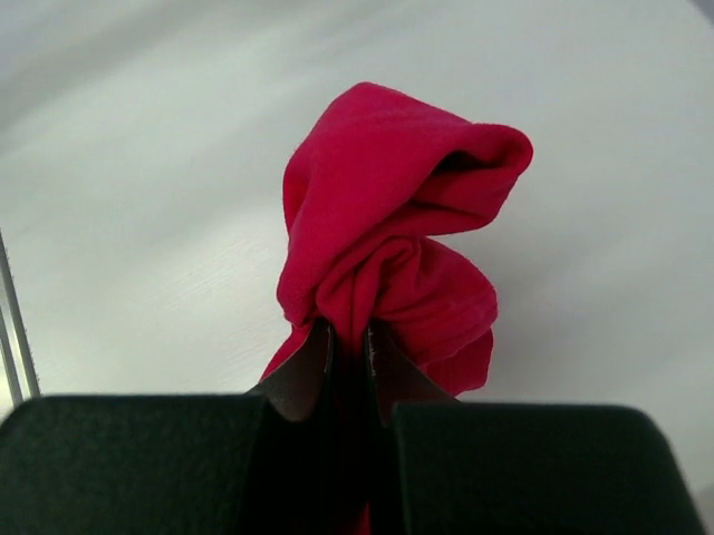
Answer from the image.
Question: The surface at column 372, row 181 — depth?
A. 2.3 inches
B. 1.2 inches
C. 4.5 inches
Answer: C

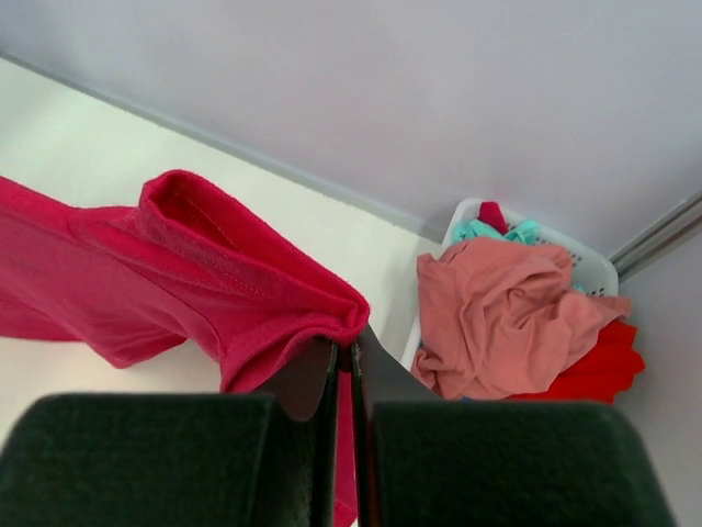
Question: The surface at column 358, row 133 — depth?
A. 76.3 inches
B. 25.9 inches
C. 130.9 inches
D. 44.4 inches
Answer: B

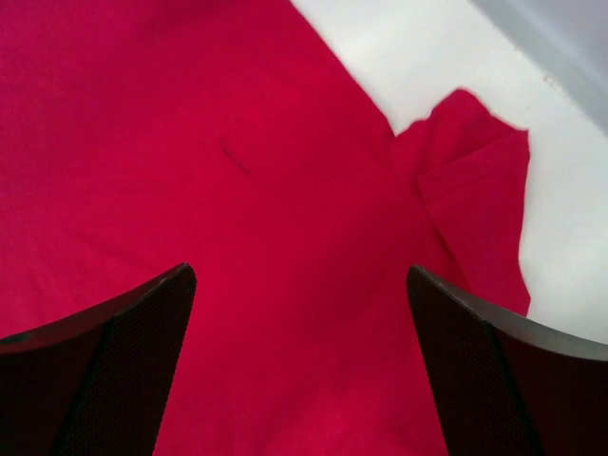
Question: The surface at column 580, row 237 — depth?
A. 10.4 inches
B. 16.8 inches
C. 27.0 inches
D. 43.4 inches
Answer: A

